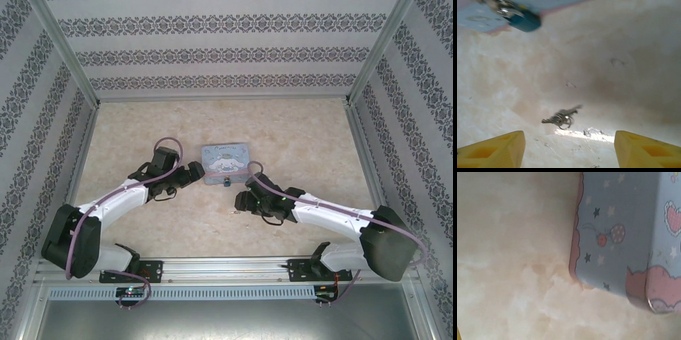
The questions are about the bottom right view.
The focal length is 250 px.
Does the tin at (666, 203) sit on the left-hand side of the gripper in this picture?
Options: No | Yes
No
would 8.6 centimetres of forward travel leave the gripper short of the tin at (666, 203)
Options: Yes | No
No
